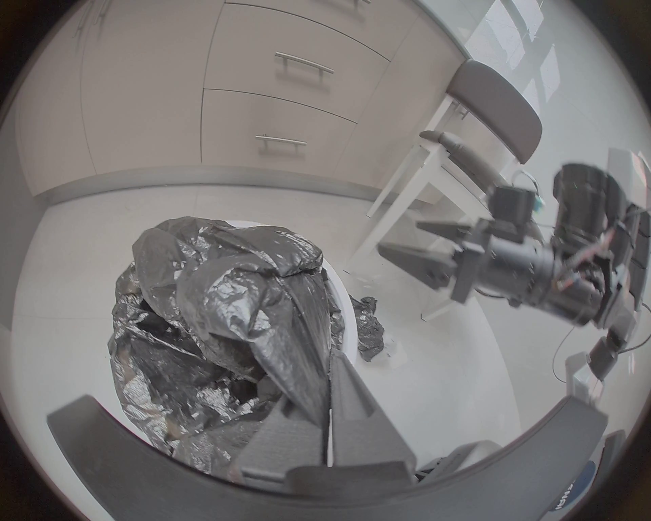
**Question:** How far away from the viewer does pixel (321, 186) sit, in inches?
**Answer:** 29.0

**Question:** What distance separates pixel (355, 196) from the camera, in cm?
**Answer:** 85.3

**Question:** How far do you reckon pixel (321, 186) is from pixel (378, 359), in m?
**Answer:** 0.687

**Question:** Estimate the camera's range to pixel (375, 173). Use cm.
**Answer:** 68.6

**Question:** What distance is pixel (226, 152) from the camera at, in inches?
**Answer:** 16.8

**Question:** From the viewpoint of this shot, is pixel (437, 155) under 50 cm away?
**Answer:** Yes.

